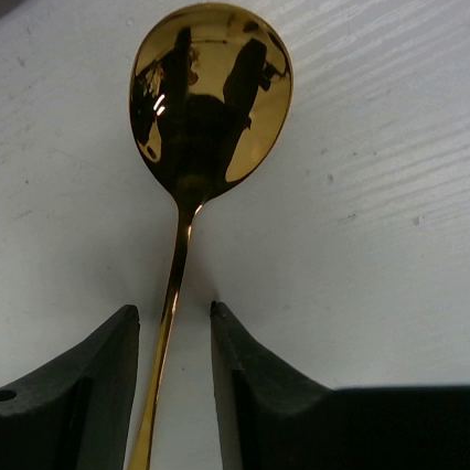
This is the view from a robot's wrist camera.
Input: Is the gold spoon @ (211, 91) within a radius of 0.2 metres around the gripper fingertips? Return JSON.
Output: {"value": true}
